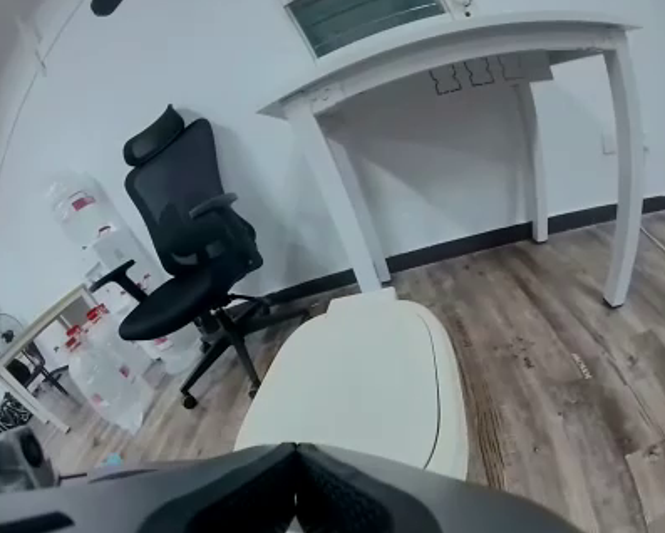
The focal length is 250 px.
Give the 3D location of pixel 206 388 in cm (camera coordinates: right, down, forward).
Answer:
(-56.3, 53.2, 95.5)

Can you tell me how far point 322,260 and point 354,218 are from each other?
695mm

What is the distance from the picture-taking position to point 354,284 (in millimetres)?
1290

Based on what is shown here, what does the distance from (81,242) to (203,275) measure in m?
1.138

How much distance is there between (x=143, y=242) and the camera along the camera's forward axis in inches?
51.97

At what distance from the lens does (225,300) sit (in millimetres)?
995

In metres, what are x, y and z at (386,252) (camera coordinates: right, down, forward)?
(0.251, -0.070, 1.205)

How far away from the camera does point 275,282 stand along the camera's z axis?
52.98 inches

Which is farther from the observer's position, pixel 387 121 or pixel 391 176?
pixel 391 176

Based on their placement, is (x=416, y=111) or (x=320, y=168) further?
(x=416, y=111)

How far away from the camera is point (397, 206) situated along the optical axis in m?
1.111

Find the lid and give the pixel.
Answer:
(371, 376)

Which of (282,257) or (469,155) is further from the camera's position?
(282,257)

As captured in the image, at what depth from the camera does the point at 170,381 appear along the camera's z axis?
1114 millimetres

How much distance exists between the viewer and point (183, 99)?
971mm

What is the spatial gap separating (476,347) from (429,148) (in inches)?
30.26

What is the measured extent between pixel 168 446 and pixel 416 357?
1056 millimetres

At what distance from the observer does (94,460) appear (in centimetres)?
71.0
